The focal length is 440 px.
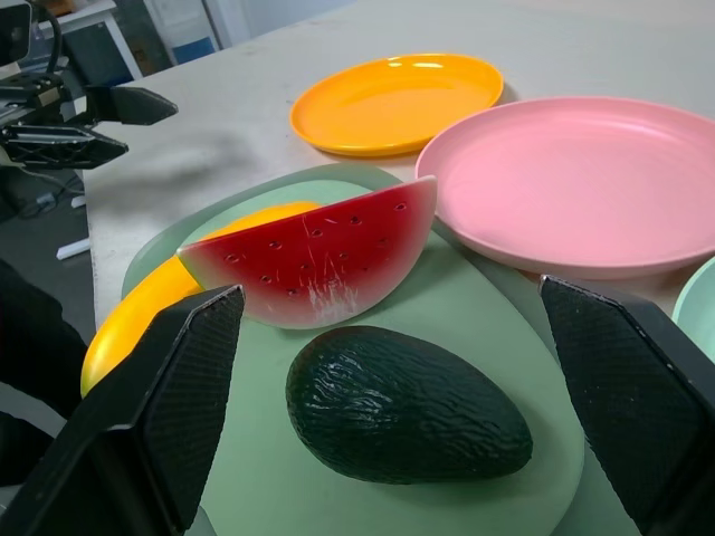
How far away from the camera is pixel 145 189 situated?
1.346 ft

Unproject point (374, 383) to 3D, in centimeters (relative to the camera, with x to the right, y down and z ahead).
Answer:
(0.8, 4.0, 15.0)

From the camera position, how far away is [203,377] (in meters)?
0.076

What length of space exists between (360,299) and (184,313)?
0.504 ft

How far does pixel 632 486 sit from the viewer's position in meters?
0.070

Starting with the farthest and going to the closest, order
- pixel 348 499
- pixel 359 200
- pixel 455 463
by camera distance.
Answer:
pixel 359 200 → pixel 348 499 → pixel 455 463

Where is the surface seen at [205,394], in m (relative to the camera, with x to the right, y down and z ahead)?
(-0.025, 0.022, 0.076)

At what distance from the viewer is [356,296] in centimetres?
22.5

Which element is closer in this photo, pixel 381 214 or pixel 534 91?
pixel 381 214

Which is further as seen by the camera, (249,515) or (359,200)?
(359,200)

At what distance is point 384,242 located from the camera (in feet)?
0.719

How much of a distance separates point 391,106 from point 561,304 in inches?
14.52

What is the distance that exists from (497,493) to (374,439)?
55 mm

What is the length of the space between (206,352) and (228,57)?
28.93 inches

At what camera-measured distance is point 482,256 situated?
0.821 feet

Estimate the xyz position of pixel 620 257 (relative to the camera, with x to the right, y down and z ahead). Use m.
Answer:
(0.136, -0.005, 0.223)

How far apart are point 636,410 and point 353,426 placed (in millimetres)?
93

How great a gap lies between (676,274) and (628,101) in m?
0.161

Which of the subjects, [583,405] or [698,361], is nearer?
[698,361]

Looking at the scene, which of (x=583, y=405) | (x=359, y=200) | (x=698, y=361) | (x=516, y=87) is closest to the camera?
(x=698, y=361)

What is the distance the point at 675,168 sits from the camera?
264 millimetres

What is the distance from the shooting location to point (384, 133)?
38.5 cm

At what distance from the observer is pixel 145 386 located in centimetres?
6.1
